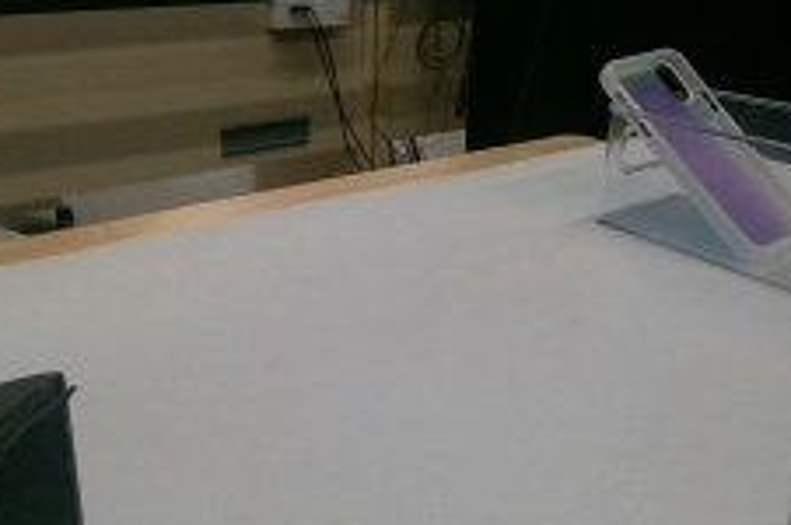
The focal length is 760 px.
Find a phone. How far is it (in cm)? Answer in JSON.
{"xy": [656, 85], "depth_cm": 46.5}
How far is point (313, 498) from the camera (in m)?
0.25
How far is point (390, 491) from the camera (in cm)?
25.6
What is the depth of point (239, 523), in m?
0.24
